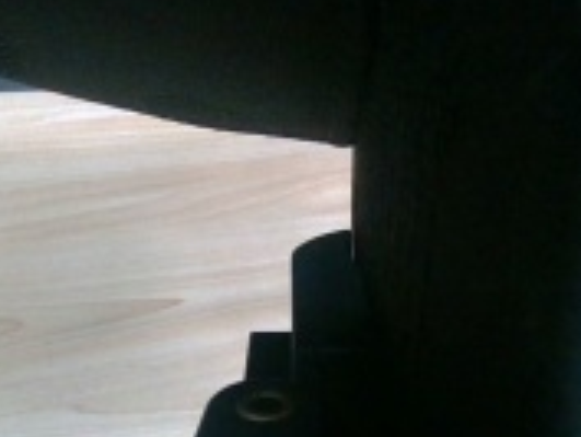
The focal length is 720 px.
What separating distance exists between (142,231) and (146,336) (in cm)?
7.3

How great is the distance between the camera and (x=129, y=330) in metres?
0.325

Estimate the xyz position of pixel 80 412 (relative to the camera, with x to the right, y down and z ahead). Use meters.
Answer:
(-0.086, 0.079, 0.288)

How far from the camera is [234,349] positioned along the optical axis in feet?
1.064

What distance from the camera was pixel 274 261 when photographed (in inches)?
14.79

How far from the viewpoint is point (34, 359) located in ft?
0.998

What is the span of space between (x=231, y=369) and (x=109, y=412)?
0.183 feet

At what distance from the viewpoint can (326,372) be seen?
8.4cm

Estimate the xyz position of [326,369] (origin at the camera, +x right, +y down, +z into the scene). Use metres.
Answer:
(0.004, 0.018, 0.084)

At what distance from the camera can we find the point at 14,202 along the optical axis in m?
0.381

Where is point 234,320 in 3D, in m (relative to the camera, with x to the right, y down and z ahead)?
(-0.026, 0.049, 0.338)

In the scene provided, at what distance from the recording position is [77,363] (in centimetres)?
30.6

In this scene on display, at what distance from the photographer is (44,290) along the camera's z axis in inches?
13.19

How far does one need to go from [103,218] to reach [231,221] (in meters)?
0.068

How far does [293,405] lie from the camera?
0.247 feet

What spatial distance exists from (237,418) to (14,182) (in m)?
0.354
